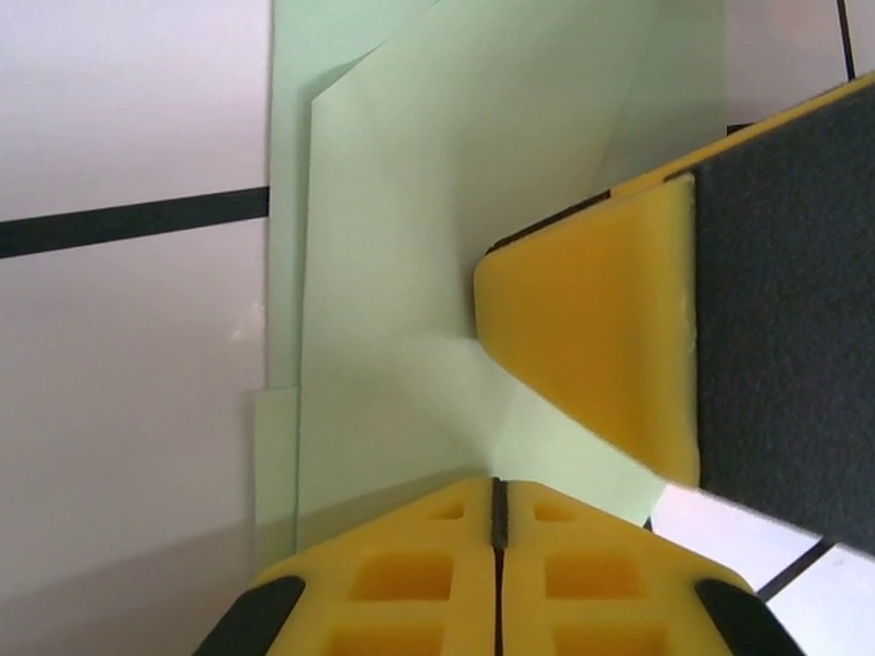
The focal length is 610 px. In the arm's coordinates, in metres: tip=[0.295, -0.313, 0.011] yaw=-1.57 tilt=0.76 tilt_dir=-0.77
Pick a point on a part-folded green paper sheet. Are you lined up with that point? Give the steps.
Part-folded green paper sheet: pixel (482, 70)
Going straight down, the gripper lands at: (485, 504)
Offset right in the image ≈ -0.002 m
Offset up in the image ≈ 0.070 m
Image right, in the arm's axes = (cos(yaw), sin(yaw)) = (cos(-1.57), sin(-1.57)) = (0.001, -1.000)
Image up, in the arm's axes = (-sin(yaw), cos(yaw)) = (1.000, 0.001)
Move = offset right * image right + offset up * image up = -0.002 * (0.001, -1.000) + 0.070 * (1.000, 0.001) = (0.070, 0.002) m
Goal = tip + move = (0.295, -0.313) + (0.070, 0.002) = (0.365, -0.311) m
Distance to move = sqrt(0.070^2 + 0.002^2) = 0.070 m
Lined up (within 0.02 m)? 0.070 >= 0.02, so no
